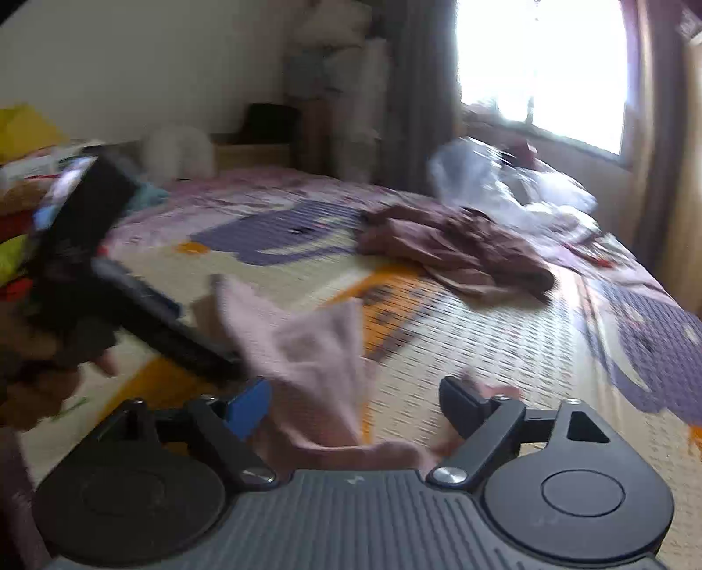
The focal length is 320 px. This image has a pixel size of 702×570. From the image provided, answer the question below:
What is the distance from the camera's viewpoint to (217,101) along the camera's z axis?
141.9 centimetres

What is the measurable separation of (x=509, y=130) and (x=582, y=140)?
0.501 meters

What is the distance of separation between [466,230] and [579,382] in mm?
396

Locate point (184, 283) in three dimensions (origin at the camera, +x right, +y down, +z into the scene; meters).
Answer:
(-0.260, -0.029, 0.458)

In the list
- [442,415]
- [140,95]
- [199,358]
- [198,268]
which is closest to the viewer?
[199,358]

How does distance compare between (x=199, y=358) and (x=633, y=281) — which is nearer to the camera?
(x=199, y=358)

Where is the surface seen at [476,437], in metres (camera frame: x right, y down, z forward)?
(0.029, 0.032, 0.069)

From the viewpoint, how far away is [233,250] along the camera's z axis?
577mm

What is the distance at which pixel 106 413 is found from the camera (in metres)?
0.222

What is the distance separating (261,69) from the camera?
1545 mm

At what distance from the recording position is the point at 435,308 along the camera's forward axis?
44.9 cm

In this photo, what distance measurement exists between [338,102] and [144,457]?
1971 millimetres

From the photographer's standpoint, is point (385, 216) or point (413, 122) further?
point (413, 122)

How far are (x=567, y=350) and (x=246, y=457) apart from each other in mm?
433

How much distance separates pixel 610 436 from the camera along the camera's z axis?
0.061m

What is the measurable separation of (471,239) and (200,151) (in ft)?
4.142

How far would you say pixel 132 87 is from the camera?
100.4 centimetres

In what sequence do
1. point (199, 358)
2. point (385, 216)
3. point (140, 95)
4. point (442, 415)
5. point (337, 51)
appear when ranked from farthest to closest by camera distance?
point (337, 51) > point (140, 95) > point (385, 216) > point (442, 415) > point (199, 358)

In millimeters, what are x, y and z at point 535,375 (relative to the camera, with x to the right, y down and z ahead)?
(204, 81, 321)

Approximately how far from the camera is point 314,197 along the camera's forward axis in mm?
1129

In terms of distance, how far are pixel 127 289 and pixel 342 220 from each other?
27.08 inches

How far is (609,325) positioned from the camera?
43.0 centimetres
